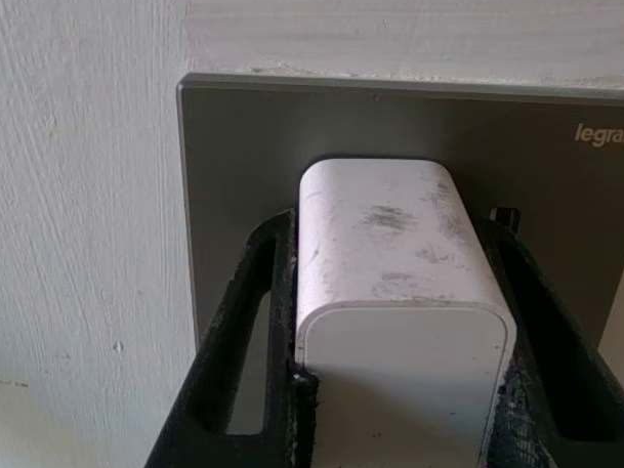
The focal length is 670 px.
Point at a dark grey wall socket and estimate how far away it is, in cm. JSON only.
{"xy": [545, 151], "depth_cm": 12.3}
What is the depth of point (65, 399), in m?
0.162
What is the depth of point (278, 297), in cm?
10.6
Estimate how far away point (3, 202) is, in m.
0.136
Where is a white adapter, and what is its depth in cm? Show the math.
Location: (404, 316)
Edge pixels: (296, 355), (508, 360)
Apparent span = sqrt((508 - 296)**2 + (360 - 355)**2) = 212 px
Real span ~ 2.9 cm
Distance = focal length * real span / apparent span = 670 * 2.9 / 212 = 9.2 cm
